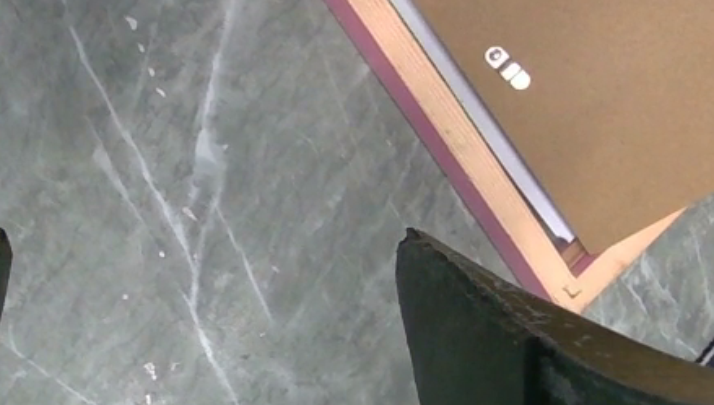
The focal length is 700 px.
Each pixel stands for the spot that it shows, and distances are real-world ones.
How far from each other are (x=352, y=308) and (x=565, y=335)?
0.233 metres

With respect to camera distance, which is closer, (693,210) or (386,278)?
(386,278)

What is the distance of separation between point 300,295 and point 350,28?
0.389 feet

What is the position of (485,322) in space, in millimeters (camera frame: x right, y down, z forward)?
(17, 17, 104)

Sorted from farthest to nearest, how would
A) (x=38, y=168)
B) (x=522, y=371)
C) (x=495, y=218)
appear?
(x=495, y=218)
(x=38, y=168)
(x=522, y=371)

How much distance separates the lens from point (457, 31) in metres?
0.314

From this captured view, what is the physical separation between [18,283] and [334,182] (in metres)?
0.140

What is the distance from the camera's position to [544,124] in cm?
33.1

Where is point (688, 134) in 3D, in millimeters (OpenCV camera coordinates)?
(138, -30, 325)

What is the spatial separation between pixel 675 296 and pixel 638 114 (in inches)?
4.93

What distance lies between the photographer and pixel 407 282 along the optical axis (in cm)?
14.4

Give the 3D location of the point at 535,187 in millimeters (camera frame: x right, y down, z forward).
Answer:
(82, -8, 349)

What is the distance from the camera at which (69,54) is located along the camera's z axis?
260 millimetres

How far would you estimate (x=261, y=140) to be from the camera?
298mm

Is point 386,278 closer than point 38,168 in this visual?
No

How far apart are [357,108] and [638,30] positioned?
4.59 inches

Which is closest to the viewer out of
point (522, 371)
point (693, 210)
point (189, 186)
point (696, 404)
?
point (696, 404)

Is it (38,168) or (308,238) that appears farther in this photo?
(308,238)

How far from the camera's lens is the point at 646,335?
398 millimetres

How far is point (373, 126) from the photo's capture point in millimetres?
319

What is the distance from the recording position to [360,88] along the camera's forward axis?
1.030 feet

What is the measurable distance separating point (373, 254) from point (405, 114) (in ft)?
0.212

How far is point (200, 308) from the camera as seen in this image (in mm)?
296
